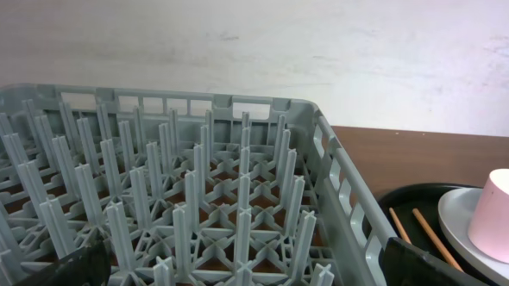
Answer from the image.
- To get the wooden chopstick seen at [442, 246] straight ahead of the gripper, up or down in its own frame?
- Down
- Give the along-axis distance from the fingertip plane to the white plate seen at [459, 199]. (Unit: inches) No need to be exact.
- 10 in
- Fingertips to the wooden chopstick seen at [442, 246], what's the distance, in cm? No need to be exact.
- 33 cm
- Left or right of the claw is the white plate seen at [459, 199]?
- Right
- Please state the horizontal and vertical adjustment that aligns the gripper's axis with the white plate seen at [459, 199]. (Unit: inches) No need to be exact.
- 12 in right / 6 in down
